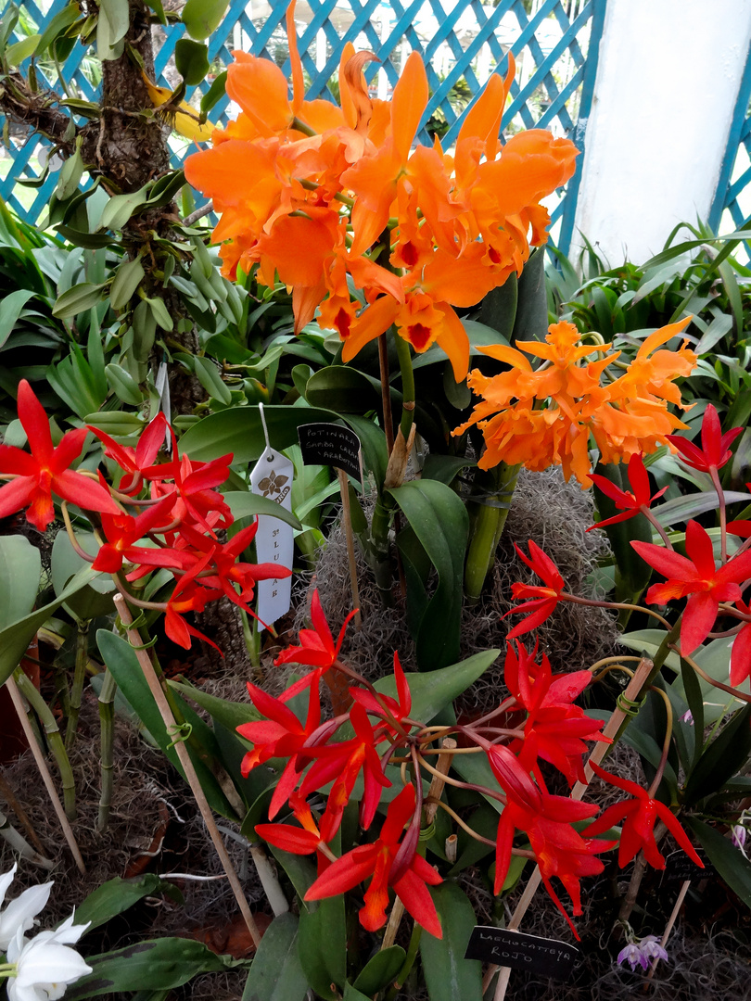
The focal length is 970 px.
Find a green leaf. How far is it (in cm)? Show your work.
Position in the image: (447, 560)
Endpoints: (433, 479), (442, 665)
Span in pixels = sqrt((442 - 433)**2 + (665 - 479)**2) = 186 px
Real span ~ 14.4 cm
Depth = focal length * real span / span in pixels = 970 * 14.4 / 186 = 75.1 cm
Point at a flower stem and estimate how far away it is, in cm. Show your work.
Position in the image: (107, 745)
Endpoints: (104, 829), (108, 668)
Span in pixels = sqrt((108 - 104)**2 + (829 - 668)**2) = 161 px
Real span ~ 14.2 cm
Depth = focal length * real span / span in pixels = 970 * 14.2 / 161 = 85.6 cm
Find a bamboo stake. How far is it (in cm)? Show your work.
Position in the image: (186, 766)
Endpoints: (117, 595), (259, 943)
Span in pixels = sqrt((259 - 117)**2 + (943 - 595)**2) = 376 px
Real span ~ 26.1 cm
Depth = focal length * real span / span in pixels = 970 * 26.1 / 376 = 67.3 cm
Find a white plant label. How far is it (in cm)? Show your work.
Position in the image: (274, 534)
Endpoints: (268, 446), (274, 622)
Span in pixels = sqrt((274 - 268)**2 + (622 - 446)**2) = 176 px
Real span ~ 15.7 cm
Depth = focal length * real span / span in pixels = 970 * 15.7 / 176 = 86.5 cm
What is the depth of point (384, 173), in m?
0.585
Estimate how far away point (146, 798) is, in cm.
96.0
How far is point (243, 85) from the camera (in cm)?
59.6
